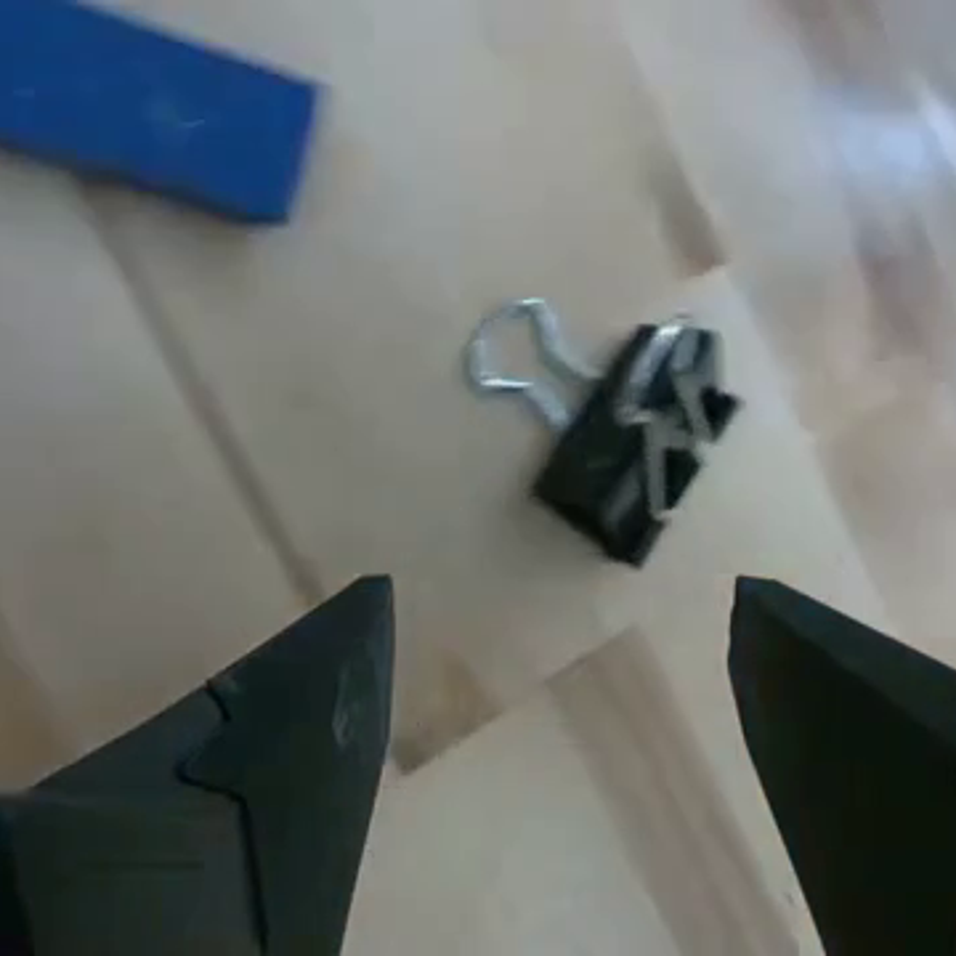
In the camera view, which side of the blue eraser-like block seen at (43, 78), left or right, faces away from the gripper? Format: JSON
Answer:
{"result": "left"}
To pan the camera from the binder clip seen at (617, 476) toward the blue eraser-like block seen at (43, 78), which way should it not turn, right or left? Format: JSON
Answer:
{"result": "right"}
